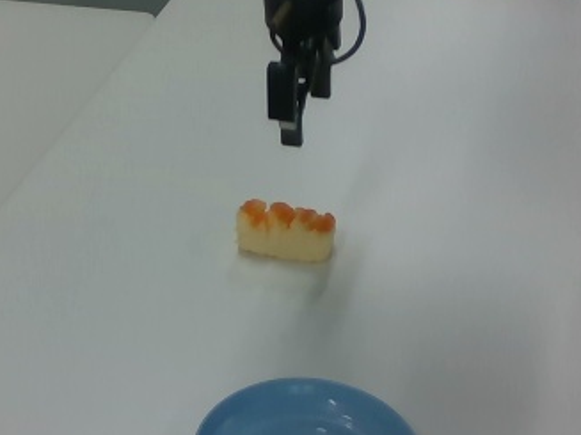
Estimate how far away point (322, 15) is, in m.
1.015
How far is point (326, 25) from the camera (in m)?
1.023
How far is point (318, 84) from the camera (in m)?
1.149
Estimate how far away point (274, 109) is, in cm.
105.2
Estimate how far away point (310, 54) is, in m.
1.055
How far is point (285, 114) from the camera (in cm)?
104.9
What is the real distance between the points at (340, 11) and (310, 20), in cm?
3.7
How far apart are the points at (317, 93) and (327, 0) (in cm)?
16.3
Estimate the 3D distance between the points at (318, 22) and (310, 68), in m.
0.053
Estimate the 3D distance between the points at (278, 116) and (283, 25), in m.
0.086
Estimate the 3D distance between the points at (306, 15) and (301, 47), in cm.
3.5
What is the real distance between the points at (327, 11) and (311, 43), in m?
0.049
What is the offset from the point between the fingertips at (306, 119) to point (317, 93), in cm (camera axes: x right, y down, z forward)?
1.6, -3.2, 2.7
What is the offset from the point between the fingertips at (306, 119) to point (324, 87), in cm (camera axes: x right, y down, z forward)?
2.2, -3.6, 1.8
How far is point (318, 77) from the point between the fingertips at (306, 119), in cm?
5.1
